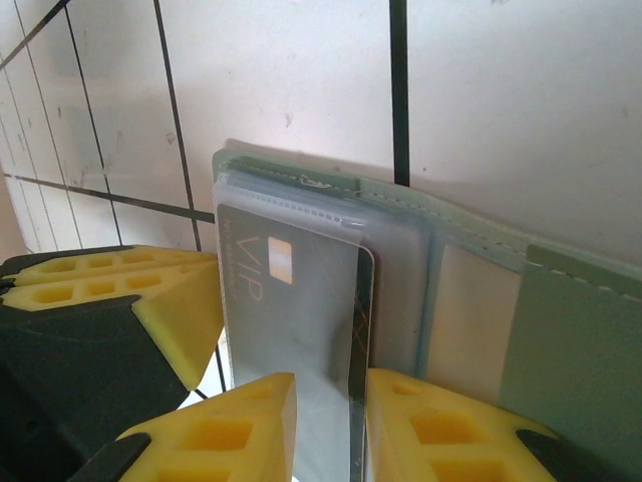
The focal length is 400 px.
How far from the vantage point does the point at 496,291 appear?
0.250ft

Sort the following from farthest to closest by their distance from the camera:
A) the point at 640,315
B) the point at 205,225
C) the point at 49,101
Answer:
the point at 49,101, the point at 205,225, the point at 640,315

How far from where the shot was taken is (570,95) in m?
0.060

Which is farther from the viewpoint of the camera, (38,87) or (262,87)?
(38,87)

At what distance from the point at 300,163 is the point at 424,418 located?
2.70 inches

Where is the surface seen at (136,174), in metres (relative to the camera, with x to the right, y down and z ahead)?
(-0.089, -0.034, 0.190)

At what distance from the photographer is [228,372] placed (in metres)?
0.177

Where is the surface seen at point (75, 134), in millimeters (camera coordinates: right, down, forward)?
(-152, -69, 244)

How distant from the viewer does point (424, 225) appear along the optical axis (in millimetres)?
84

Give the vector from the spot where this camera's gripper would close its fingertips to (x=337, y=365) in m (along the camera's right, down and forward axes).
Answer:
(0.002, -0.003, 0.012)

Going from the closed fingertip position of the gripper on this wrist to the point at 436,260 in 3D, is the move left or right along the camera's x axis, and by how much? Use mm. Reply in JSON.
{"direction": "right", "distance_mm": 23}

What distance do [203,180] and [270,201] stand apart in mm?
49

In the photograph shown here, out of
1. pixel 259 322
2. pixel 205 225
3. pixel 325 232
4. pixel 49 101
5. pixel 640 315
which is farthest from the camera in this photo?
pixel 49 101

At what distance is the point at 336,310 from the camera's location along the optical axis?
0.101 m

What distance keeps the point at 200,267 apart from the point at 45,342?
0.047 m

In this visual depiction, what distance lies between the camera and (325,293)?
0.101m

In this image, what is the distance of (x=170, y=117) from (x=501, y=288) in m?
0.133

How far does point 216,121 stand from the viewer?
130mm

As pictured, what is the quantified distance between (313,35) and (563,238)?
69 mm

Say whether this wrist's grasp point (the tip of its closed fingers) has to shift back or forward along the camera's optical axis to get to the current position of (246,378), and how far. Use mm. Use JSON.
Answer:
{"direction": "forward", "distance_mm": 44}

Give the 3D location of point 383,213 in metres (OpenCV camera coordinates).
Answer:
(0.014, -0.007, 0.088)

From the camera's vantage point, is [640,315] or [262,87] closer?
[640,315]

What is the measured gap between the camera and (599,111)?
0.190 ft

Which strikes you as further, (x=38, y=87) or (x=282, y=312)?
(x=38, y=87)

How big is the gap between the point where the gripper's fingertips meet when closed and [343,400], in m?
0.016

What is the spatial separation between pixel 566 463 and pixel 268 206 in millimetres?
84

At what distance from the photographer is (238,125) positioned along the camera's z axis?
0.400 feet
